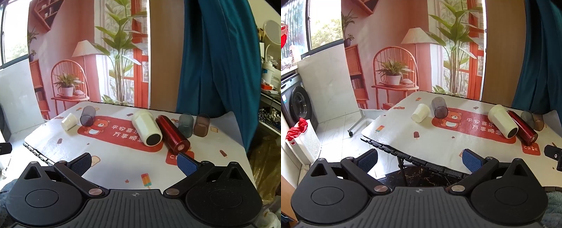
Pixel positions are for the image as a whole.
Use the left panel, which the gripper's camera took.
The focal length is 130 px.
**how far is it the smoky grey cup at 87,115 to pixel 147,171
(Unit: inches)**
14.5 inches.

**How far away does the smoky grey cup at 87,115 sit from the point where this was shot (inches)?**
22.5 inches.

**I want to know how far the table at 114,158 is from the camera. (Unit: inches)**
16.5 inches.

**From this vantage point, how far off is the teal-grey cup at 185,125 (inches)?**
18.5 inches.

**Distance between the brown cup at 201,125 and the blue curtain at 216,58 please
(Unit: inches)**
11.0 inches.

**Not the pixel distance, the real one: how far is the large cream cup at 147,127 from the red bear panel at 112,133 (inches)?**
6.5 inches.

